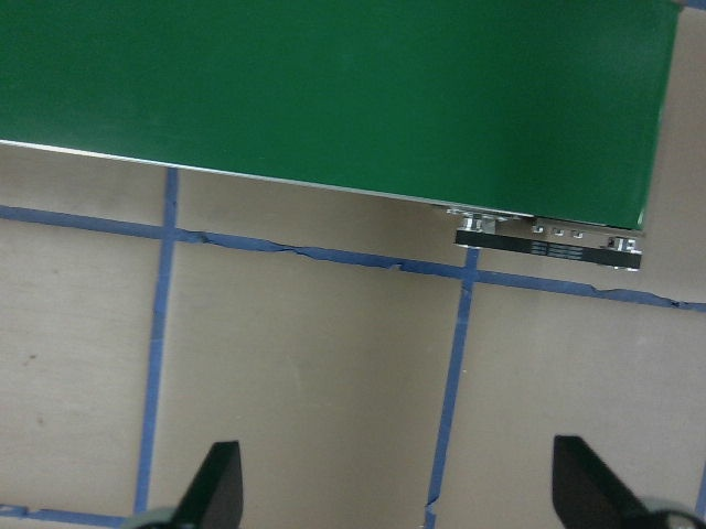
greater camera distance (the spot at (421, 252), the spot at (415, 45)):
spot at (421, 252)
nearest to cam (the spot at (275, 62)|the spot at (64, 252)):
spot at (275, 62)
real distance the spot at (157, 38) to the spot at (421, 252) (millimeters):
239
range to the spot at (157, 38) (millimeters):
311
viewer distance to the spot at (562, 226) (millimeters):
347
depth to the spot at (192, 180) (millimeters):
394
